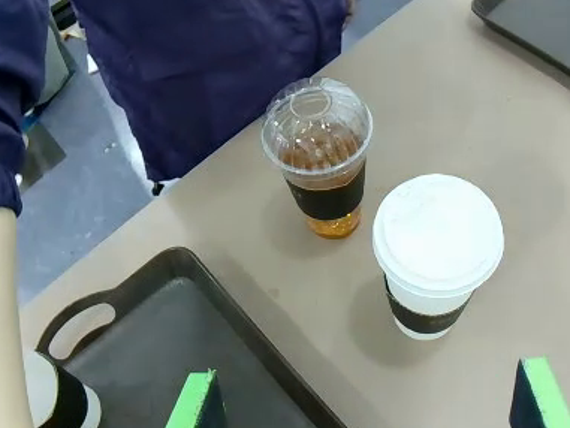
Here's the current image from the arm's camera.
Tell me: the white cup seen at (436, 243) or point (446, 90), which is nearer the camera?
The white cup seen at (436, 243)
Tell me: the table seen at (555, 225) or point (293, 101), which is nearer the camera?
Point (293, 101)
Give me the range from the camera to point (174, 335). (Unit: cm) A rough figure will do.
53 cm
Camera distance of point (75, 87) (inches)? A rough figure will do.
83 in
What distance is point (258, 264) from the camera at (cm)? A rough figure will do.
55 cm
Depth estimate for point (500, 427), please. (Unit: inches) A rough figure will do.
17 in
